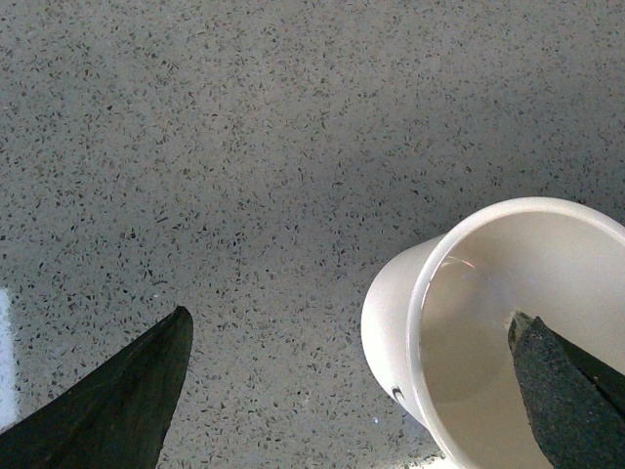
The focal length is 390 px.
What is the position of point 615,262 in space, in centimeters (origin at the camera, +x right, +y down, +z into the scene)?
(9.7, 0.7, 12.3)

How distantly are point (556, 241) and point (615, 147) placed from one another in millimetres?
147

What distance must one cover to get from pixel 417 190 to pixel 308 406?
0.125 meters

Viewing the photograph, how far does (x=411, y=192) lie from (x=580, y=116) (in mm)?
121

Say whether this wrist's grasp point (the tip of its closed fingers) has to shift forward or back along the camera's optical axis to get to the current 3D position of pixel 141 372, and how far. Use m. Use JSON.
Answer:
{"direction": "back", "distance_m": 0.026}

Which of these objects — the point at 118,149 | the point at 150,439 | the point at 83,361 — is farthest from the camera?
the point at 118,149

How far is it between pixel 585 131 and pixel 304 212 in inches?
7.00

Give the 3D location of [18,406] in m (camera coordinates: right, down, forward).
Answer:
(-0.132, 0.075, 0.173)

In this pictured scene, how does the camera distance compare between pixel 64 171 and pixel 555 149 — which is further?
pixel 555 149

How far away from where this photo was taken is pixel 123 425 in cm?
7.2

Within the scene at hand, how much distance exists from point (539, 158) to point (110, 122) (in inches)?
9.37

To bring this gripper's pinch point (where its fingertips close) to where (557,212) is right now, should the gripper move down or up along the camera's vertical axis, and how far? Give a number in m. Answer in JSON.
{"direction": "up", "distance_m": 0.030}

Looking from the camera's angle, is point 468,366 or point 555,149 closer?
point 468,366

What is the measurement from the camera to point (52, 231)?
188 millimetres

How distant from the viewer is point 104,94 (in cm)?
20.4

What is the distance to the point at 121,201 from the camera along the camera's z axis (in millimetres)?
194

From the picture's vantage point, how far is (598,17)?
0.814 feet

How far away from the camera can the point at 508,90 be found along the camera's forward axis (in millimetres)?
230

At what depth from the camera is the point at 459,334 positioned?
0.662 feet

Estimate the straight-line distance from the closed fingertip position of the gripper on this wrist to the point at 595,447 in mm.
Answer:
56

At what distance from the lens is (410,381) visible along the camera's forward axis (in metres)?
0.111

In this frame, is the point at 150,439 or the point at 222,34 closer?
the point at 150,439

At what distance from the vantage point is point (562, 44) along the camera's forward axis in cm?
24.1

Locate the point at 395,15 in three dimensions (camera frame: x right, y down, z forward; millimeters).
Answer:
(50, -135, 232)

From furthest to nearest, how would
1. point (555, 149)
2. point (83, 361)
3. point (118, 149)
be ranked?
point (555, 149), point (118, 149), point (83, 361)

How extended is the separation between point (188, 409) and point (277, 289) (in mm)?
69

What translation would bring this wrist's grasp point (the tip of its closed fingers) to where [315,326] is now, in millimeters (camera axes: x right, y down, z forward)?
(-7, 22, 92)
